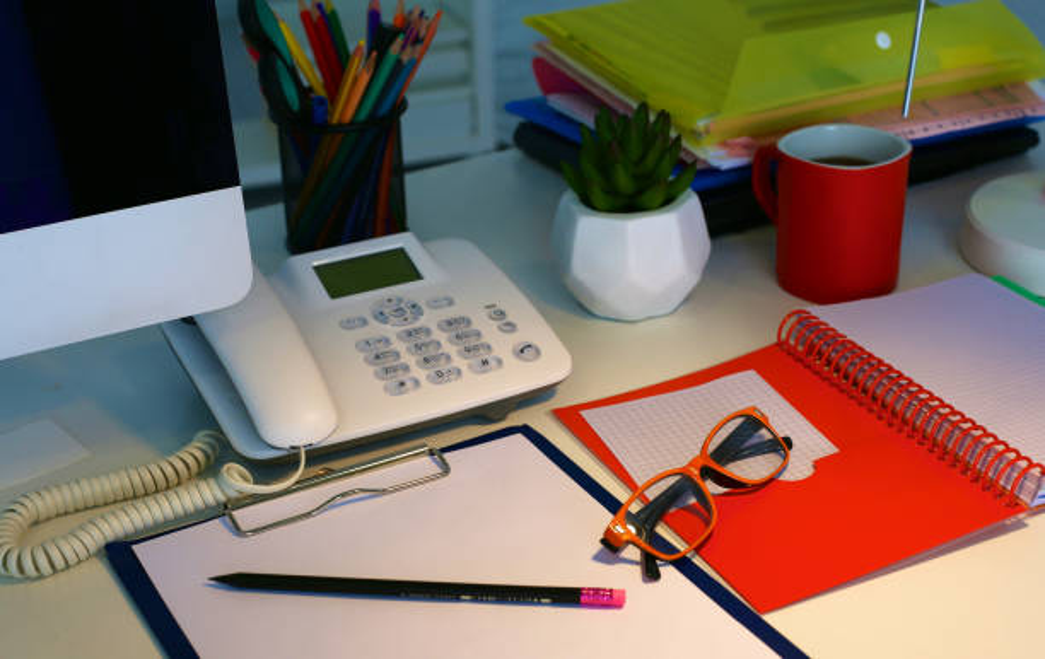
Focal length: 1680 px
Prompt: Okay, and how long is the clipboard metal clip?
Response: Looks like 10.9 cm.

Prompt: How wide does the hand have to open to take the black pencil at (429, 589)?
Response: 0.6 cm wide.

Prompt: How long is it, the black pencil at (429, 589)?
Response: 18.5 cm.

Prompt: Compared to 5 cm, is the red ceramic mug wider?
Response: yep

Prompt: Find the distance between the red ceramic mug at (835, 209) and the eyeglasses at (688, 487).
Response: Approximately 23.3 cm.

